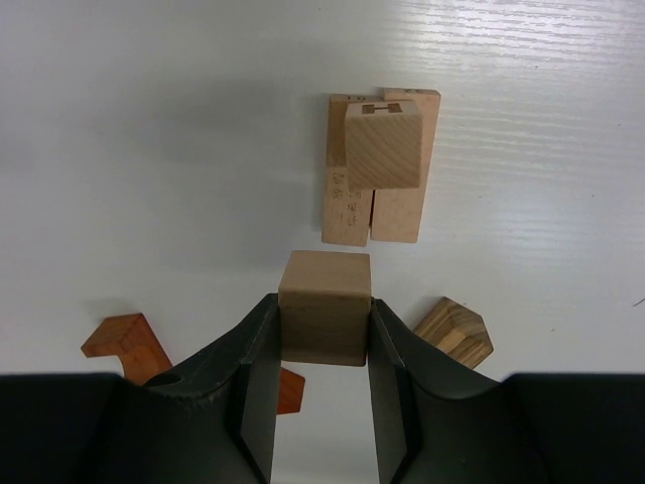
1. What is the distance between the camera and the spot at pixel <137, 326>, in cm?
26.3 centimeters
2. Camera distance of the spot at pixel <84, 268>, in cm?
25.4 centimeters
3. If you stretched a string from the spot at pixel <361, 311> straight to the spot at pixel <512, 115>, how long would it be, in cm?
12.7 centimeters
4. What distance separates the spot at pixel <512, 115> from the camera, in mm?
187 millimeters
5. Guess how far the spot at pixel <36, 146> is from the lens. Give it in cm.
21.4 centimeters
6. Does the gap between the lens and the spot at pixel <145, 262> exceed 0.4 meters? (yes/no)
No
